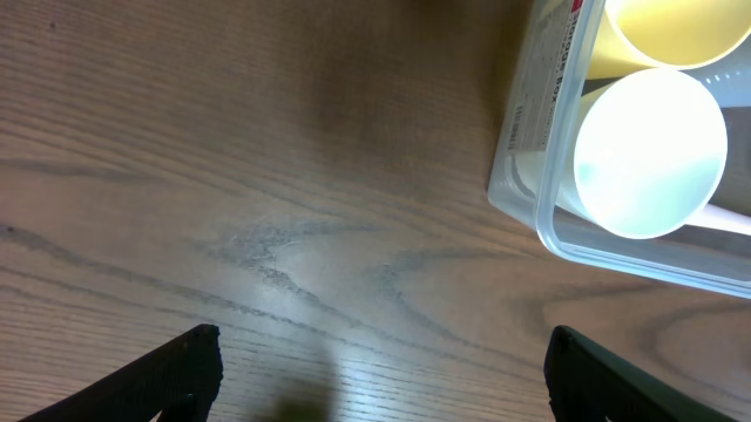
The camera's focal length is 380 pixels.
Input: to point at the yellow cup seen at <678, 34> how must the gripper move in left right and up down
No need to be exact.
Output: right: 15 centimetres, up: 7 centimetres
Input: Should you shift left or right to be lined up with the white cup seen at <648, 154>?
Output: right
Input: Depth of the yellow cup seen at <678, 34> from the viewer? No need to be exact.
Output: about 19 centimetres
